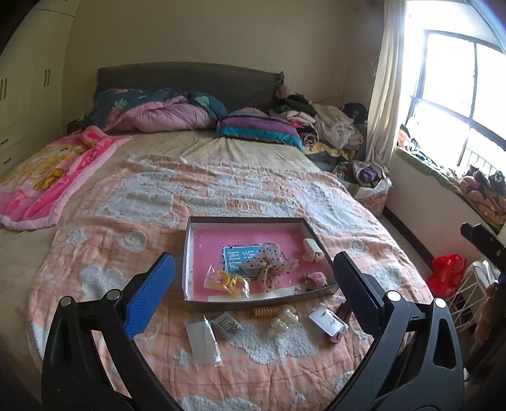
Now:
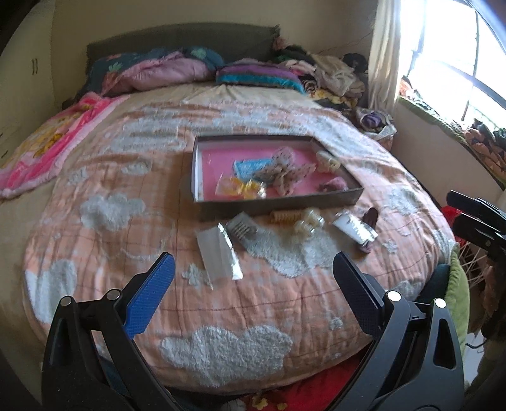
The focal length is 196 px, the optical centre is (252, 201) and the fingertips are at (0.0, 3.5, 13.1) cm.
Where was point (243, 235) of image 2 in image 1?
[226, 331]
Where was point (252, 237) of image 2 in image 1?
[233, 332]
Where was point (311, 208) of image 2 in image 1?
[288, 307]
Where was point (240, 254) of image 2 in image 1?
[222, 344]
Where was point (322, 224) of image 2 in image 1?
[296, 320]
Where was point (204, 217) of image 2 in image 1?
[192, 309]
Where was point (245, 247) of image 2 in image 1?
[227, 339]
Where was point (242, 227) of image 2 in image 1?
[225, 325]
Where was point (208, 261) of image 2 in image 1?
[195, 348]
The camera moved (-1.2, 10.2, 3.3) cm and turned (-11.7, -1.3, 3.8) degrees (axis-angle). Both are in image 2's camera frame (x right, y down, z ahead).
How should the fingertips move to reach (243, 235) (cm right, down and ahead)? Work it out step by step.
In image 1: (226, 331)
Lens distortion: too large to triangulate
Depth ≈ 25.0 cm
Right of the camera = (x - centre x) · depth / focal length = (243 - 252) · 25.0 / 196 = -1.1 cm
Down from the camera = (y - centre y) · depth / focal length = (235 - 201) · 25.0 / 196 = 4.3 cm
From the fingertips = (right, down, depth) - fingertips = (-1.1, 4.3, 25.0) - (0.0, 3.5, 13.1) = (-1.1, 0.8, 11.9) cm
Between the fingers? no
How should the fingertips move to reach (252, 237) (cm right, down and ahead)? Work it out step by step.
In image 1: (233, 332)
Lens distortion: too large to triangulate
Depth ≈ 25.1 cm
Right of the camera = (x - centre x) · depth / focal length = (252 - 252) · 25.1 / 196 = 0.0 cm
Down from the camera = (y - centre y) · depth / focal length = (237 - 201) · 25.1 / 196 = 4.6 cm
From the fingertips = (right, down, depth) - fingertips = (0.0, 4.6, 25.1) - (0.0, 3.5, 13.1) = (0.0, 1.1, 12.0) cm
Between the fingers? no
